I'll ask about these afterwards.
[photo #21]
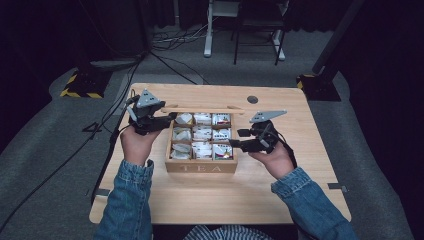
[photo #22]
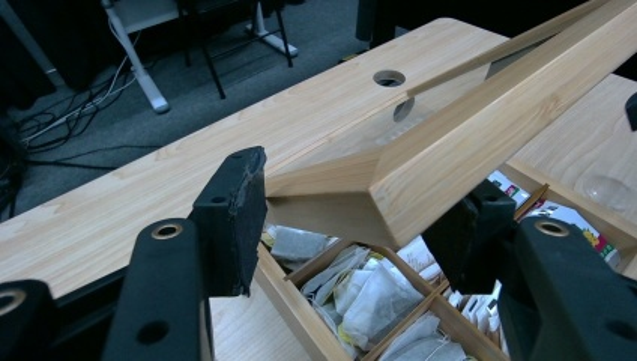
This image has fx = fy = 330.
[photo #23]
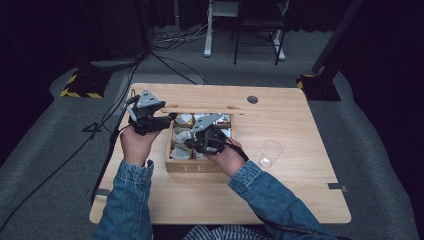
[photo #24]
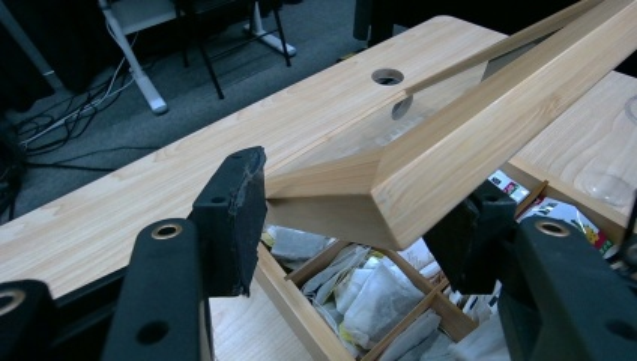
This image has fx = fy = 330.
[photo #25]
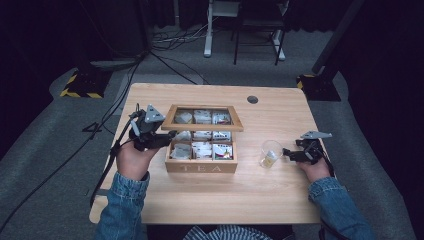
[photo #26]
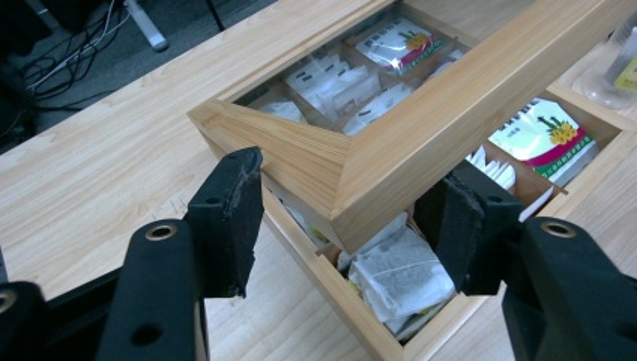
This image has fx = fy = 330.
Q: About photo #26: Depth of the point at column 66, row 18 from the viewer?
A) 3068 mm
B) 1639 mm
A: B
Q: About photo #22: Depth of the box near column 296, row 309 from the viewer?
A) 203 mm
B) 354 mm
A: A
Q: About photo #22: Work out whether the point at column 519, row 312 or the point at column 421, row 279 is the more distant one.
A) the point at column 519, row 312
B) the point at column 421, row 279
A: B
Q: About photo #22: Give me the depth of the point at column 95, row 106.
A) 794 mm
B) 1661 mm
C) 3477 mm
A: B
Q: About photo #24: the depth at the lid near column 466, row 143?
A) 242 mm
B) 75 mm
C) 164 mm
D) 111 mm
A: B
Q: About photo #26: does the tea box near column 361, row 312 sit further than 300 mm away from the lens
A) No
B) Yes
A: A
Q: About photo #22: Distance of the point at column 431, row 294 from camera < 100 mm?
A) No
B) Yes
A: A
